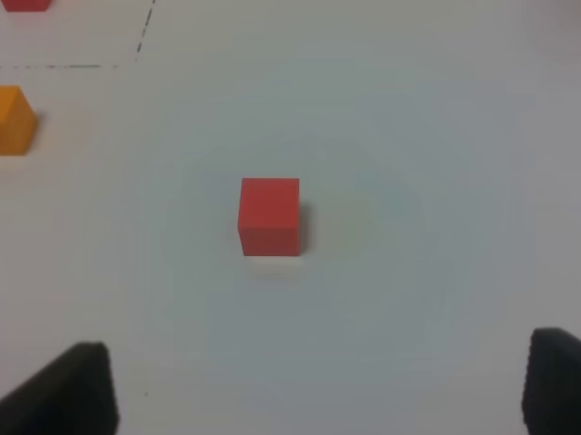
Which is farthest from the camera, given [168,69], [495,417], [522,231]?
[168,69]

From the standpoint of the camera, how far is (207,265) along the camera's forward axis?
365 millimetres

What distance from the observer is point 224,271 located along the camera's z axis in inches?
14.24

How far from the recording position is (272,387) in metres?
0.32

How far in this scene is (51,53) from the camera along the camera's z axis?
1.588 feet

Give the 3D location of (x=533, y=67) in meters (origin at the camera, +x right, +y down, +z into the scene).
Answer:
(0.196, -0.121, 0.466)

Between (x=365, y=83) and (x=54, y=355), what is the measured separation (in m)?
0.30

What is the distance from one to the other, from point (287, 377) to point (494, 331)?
0.12m

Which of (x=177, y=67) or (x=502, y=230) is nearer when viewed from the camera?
(x=502, y=230)

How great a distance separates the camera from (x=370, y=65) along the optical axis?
1.545 feet

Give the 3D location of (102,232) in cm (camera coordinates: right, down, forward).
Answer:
(-12.4, 1.0, 38.1)

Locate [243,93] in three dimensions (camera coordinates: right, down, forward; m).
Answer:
(-0.037, -0.098, 0.454)

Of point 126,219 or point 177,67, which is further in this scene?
point 177,67

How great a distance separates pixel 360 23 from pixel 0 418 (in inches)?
18.62

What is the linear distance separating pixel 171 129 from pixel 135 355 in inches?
6.99

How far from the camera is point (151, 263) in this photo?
36.6 centimetres

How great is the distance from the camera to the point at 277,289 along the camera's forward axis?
13.92 inches

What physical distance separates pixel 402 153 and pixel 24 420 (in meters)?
0.36

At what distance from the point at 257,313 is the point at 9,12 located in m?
0.37

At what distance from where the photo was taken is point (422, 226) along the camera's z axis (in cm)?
37.8

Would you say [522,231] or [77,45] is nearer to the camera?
[522,231]

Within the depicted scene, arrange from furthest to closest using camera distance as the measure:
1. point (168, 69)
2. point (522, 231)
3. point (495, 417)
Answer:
point (168, 69) → point (522, 231) → point (495, 417)

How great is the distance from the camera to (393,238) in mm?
373
